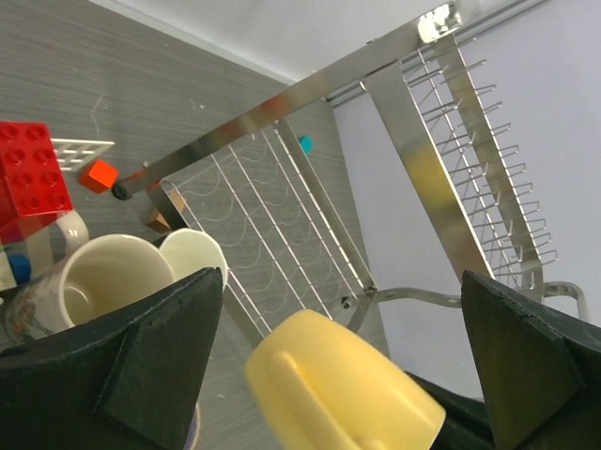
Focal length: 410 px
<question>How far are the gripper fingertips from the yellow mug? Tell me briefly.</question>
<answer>89 mm.</answer>
